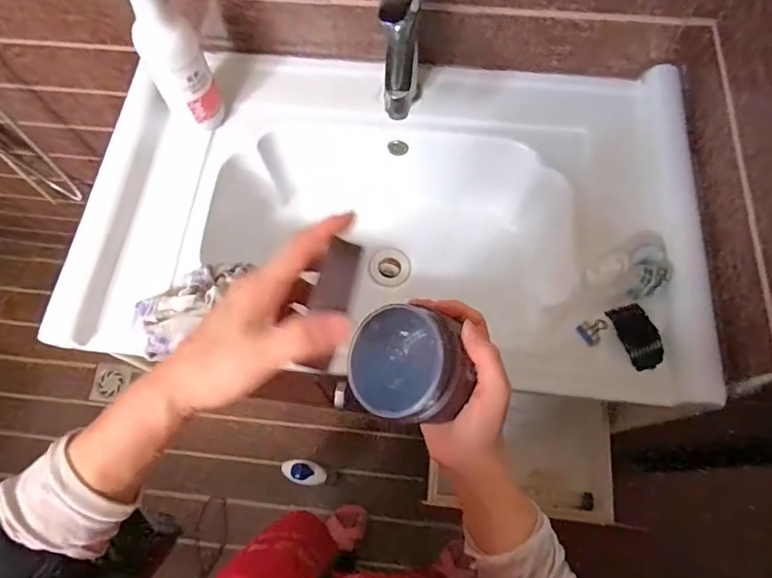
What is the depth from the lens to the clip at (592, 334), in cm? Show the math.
Edge pixels: (582, 340), (606, 320)
Actual span across the view ≈ 3.5 cm
Span in pixels = sqrt((606 - 582)^2 + (340 - 320)^2) = 31 px
Focal length ≈ 490 px
Distance from the camera = focal length * actual span / span in pixels = 490 * 3.5 / 31 = 55.3 cm
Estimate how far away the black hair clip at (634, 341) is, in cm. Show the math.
Edge pixels: (621, 306), (654, 368)
Actual span across the view ≈ 8.0 cm
Span in pixels = sqrt((654 - 621)^2 + (368 - 306)^2) = 70 px
Distance from the camera = focal length * actual span / span in pixels = 490 * 8.0 / 70 = 56.0 cm
